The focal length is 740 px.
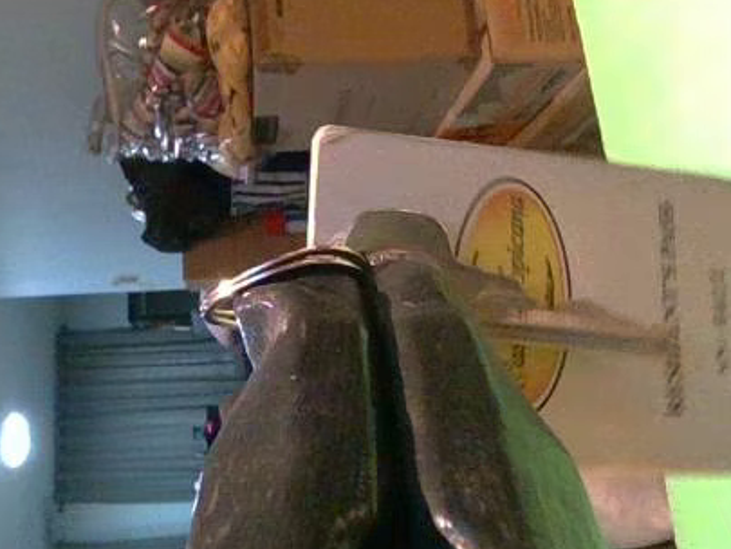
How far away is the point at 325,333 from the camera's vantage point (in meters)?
0.072

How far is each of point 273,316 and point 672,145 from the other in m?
0.505

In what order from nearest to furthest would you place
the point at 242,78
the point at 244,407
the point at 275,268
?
the point at 244,407 < the point at 275,268 < the point at 242,78

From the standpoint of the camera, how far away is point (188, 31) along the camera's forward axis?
1141 mm

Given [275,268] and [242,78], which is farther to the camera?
[242,78]

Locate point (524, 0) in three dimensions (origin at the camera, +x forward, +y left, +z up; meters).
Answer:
(1.068, -0.232, 0.399)

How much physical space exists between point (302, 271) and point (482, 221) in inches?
2.25

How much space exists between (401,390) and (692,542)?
21.47 inches

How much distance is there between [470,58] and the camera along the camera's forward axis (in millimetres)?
1094

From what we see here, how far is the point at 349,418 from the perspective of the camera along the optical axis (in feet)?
0.209

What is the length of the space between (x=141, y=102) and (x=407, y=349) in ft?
4.024

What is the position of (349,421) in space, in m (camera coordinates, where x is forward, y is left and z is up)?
(0.063, 0.001, -0.012)

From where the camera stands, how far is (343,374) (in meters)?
0.067

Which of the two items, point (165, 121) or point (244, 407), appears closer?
point (244, 407)

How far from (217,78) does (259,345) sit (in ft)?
3.830

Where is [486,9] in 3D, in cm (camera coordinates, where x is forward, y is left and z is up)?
(106.3, -17.6, 38.5)

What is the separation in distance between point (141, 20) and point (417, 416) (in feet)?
3.983

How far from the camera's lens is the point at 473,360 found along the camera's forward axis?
0.070 m

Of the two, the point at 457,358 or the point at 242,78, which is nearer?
the point at 457,358

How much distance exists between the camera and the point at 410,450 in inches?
2.50

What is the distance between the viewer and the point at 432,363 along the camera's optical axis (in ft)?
0.227

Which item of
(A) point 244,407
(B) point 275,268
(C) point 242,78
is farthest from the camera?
(C) point 242,78

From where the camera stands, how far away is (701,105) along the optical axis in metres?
0.485
